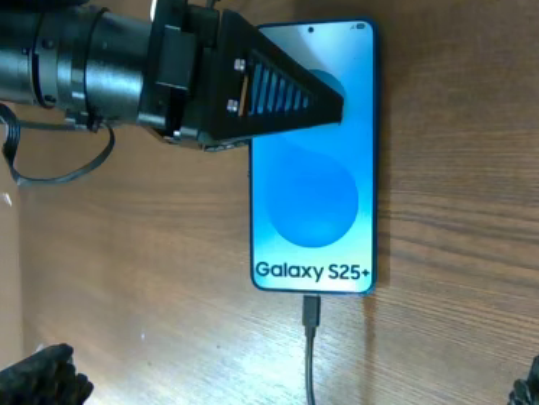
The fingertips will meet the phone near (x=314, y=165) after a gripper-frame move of 0.4 centimetres to the right, 2.3 centimetres down and 18.7 centimetres forward.
